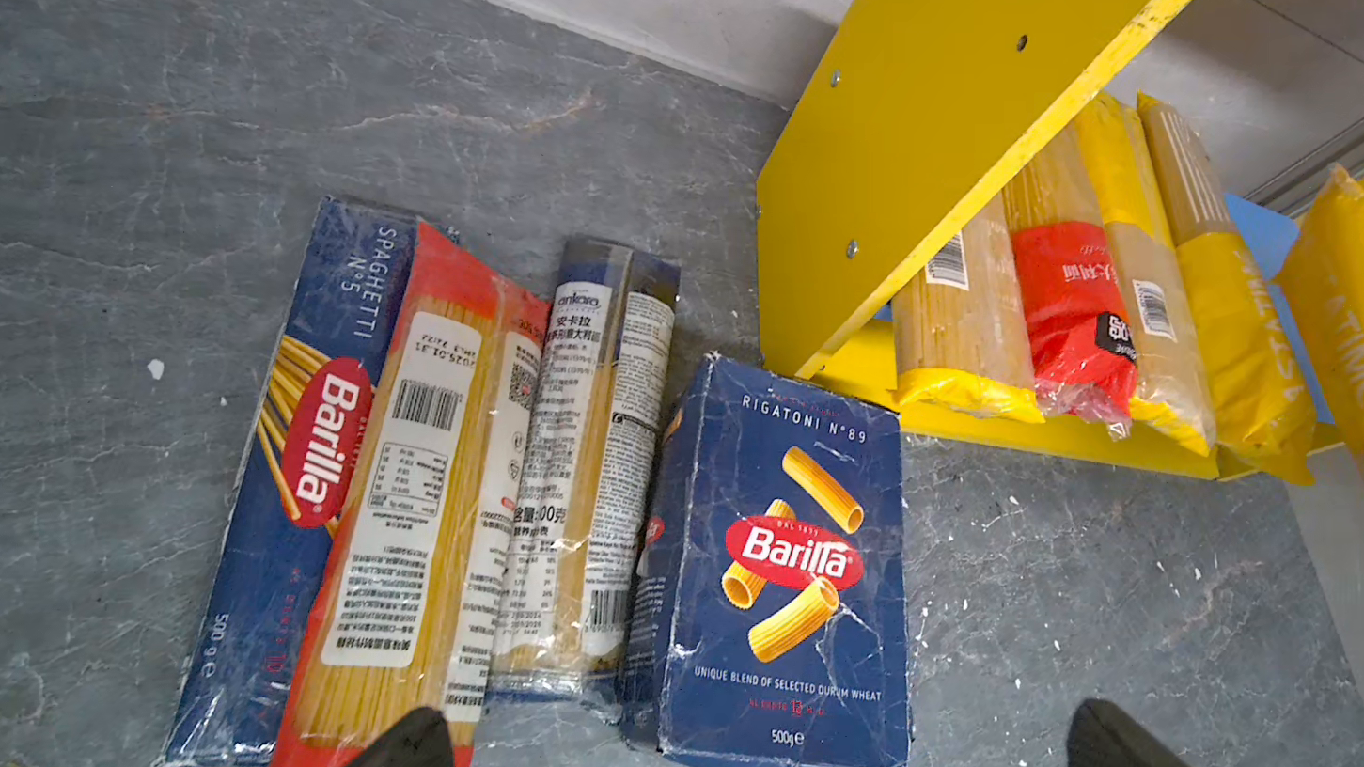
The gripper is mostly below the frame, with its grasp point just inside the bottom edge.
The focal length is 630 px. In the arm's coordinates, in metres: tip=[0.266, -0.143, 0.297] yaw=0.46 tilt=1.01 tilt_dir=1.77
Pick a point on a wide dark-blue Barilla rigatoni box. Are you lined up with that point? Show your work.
Wide dark-blue Barilla rigatoni box: pixel (777, 574)
Where the gripper would land if lowered straight down: (544, 755)
Offset right in the picture: about 0.095 m
Offset up in the picture: about 0.075 m
Picture right, in the arm's axes = (cos(yaw), sin(yaw)) = (cos(0.46), sin(0.46)) = (0.896, 0.444)
Picture up, in the arm's axes = (-sin(yaw), cos(yaw)) = (-0.444, 0.896)
Move = offset right * picture right + offset up * picture up = 0.095 * (0.896, 0.444) + 0.075 * (-0.444, 0.896) = (0.052, 0.109) m
Target = tip + move = (0.266, -0.143) + (0.052, 0.109) = (0.318, -0.034) m
Length of the move = sqrt(0.052^2 + 0.109^2) = 0.121 m
Lined up (within 0.02 m)? 0.121 >= 0.02, so no
